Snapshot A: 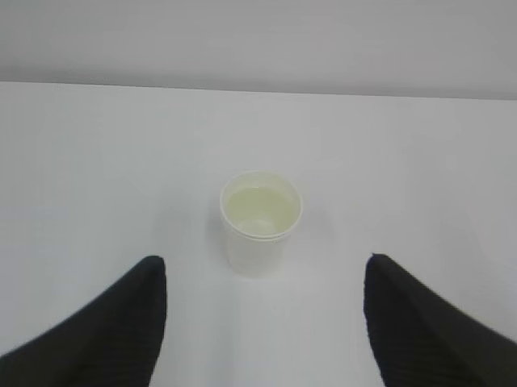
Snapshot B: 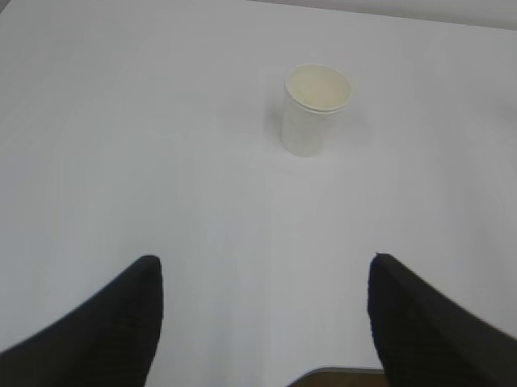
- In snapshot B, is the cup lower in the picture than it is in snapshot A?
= no
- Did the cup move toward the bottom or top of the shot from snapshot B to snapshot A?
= bottom
